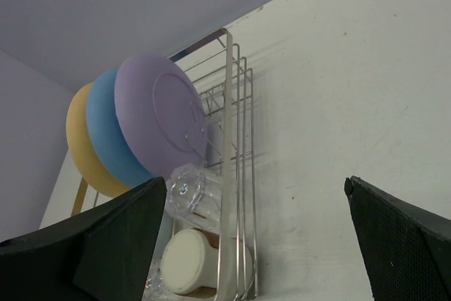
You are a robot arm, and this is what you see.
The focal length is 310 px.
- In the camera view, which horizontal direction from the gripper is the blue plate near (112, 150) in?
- Left.
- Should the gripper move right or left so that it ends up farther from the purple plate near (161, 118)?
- Right.
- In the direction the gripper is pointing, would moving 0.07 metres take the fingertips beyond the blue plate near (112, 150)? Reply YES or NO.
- NO.
